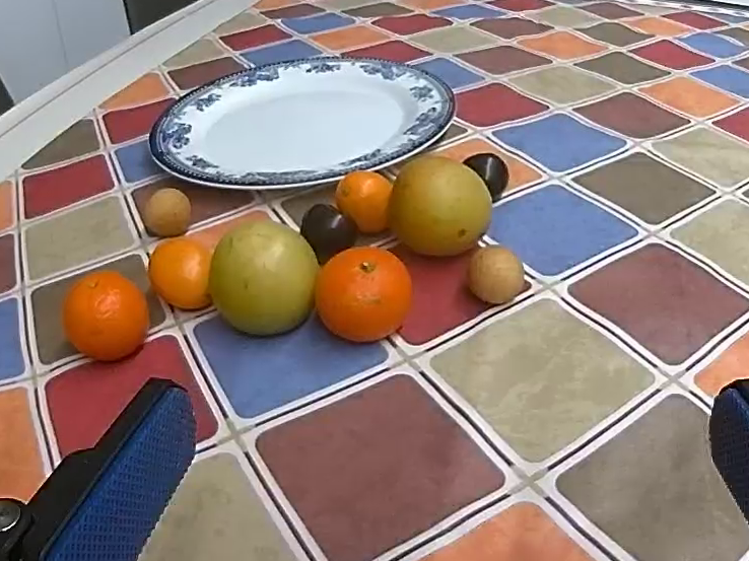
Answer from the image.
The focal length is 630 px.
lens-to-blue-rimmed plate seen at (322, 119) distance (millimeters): 442
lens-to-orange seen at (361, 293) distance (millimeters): 243
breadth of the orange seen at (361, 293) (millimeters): 39
